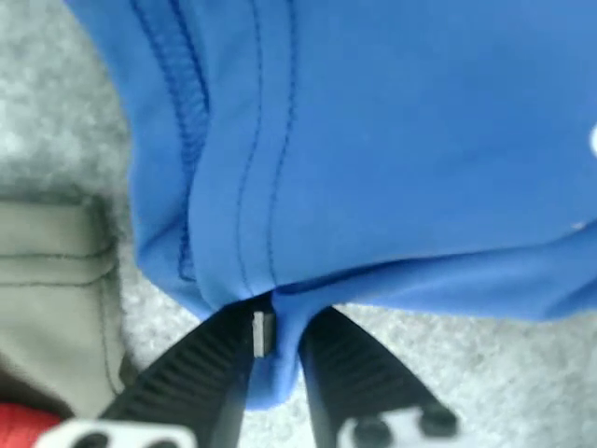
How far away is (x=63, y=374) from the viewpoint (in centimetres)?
10.2

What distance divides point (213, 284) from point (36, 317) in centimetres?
3.9

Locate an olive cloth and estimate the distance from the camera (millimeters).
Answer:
(56, 281), 90 millimeters

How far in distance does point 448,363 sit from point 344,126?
0.095 meters

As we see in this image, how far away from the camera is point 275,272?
10.9cm

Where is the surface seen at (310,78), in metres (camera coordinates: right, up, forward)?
(0.003, 0.031, 0.090)

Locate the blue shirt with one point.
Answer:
[373, 140]

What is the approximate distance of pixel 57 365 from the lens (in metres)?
0.100

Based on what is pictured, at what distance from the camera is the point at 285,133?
0.309ft

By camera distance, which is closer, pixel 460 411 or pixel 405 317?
pixel 405 317

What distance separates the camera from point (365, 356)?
9.8 cm

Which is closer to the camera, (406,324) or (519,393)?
(406,324)

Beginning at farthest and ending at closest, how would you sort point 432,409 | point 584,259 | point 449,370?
point 449,370, point 584,259, point 432,409

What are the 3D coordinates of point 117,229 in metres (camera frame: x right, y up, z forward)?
(-0.042, -0.001, 0.099)

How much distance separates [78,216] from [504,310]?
0.116 m

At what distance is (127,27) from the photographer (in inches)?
3.08

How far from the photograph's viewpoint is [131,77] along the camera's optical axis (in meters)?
0.082

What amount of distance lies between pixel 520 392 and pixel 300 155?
0.132m

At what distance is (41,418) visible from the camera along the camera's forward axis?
0.386 feet
